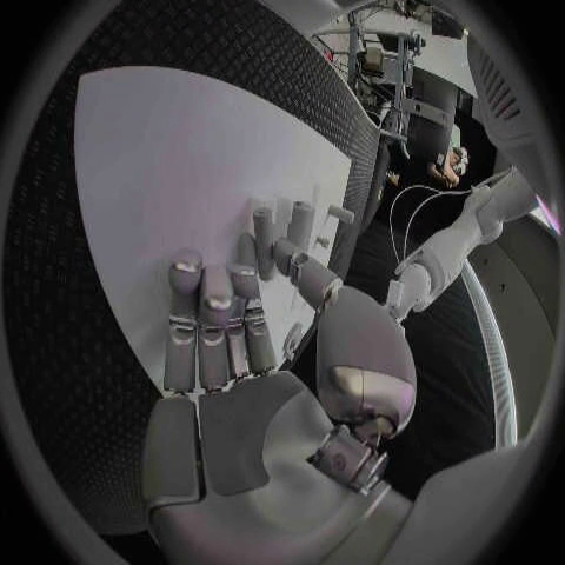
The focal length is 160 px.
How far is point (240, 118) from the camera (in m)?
0.09
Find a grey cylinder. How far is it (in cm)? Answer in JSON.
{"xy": [299, 232], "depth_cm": 14.8}
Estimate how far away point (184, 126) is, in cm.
6.2
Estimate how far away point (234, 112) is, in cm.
8.0
